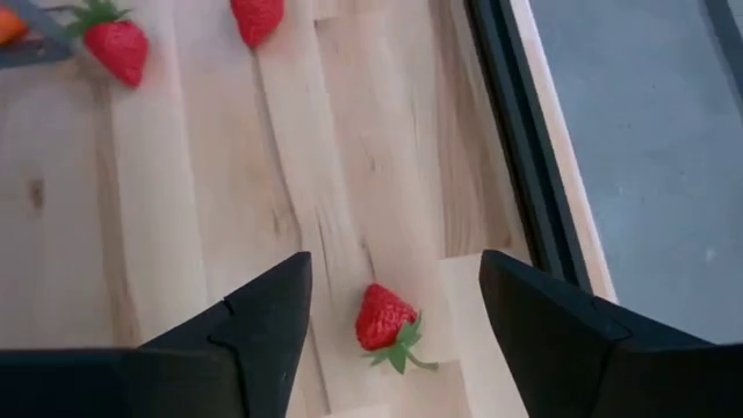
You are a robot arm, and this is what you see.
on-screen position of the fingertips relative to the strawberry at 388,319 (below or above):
above
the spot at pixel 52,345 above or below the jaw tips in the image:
below
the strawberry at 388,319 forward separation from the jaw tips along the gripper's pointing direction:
5.8 centimetres
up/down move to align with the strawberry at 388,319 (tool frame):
down 6.0 centimetres
